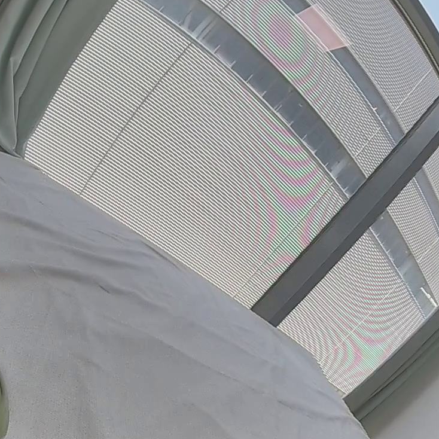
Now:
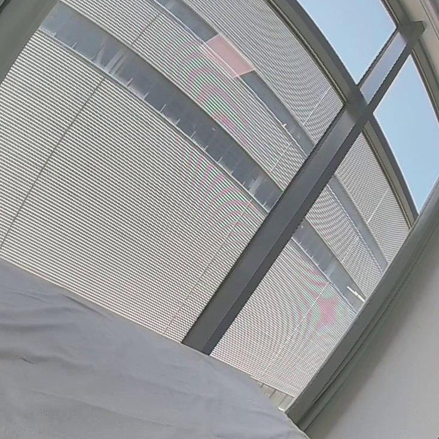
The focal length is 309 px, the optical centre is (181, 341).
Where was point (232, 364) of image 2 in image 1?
[297, 341]
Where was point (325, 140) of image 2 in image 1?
[417, 129]
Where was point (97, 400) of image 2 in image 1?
[169, 340]
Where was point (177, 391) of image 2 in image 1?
[245, 352]
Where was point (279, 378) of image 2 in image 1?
[340, 364]
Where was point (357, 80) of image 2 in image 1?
out of view
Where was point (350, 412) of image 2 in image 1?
[407, 414]
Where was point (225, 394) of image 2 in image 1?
[289, 366]
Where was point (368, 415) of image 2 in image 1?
[424, 420]
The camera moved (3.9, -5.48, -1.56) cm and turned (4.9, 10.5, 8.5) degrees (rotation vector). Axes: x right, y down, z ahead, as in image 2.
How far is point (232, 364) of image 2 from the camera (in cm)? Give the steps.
Match in image 1: (297, 341)
Lens distortion: small
Corrected for the turn = (297, 341) rotated by (-4.9, -10.5, -8.5) degrees = (237, 355)
Parallax in y = 355 - 364 = -9 px, too small to triangulate
Depth by eye ≈ 169.0 cm
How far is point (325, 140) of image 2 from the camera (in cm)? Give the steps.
Match in image 1: (417, 129)
Lens distortion: too large to triangulate
Depth by eye ≈ 138.2 cm
